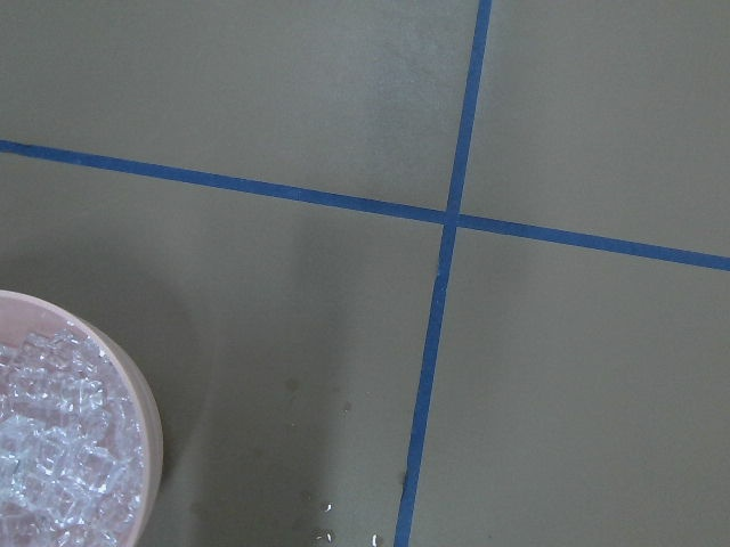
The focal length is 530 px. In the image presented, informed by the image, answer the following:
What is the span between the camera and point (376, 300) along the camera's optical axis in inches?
15.46

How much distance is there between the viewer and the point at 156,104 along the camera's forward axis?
414 millimetres

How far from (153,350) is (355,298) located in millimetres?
153

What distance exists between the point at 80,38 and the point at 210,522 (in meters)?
0.387

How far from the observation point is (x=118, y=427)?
0.342 m

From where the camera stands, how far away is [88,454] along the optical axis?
1.107ft

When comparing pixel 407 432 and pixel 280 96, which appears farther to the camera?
pixel 280 96

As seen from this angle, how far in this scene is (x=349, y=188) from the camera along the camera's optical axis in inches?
15.91

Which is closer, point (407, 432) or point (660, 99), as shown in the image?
point (407, 432)

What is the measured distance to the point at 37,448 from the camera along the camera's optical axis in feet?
1.096

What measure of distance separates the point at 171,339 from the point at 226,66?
217 millimetres

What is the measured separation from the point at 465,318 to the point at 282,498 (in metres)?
0.184

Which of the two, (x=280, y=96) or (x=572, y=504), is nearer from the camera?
(x=572, y=504)

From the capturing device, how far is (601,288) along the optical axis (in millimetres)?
393

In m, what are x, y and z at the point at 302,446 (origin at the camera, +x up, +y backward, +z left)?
(-0.125, -0.379, 0.046)

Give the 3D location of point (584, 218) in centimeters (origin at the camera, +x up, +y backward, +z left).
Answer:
(4.1, -40.0, -16.5)

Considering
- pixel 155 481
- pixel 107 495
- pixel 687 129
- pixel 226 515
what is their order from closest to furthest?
pixel 155 481 → pixel 107 495 → pixel 226 515 → pixel 687 129

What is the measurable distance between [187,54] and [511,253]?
0.299 m

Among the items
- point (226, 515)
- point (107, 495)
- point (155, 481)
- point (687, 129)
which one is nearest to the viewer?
point (155, 481)

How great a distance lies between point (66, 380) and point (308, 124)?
24.9cm

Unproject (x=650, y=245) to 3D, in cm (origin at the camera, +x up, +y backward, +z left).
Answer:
(2.0, -39.7, -21.4)

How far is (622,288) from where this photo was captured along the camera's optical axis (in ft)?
1.290

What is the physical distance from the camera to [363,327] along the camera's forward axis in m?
0.390
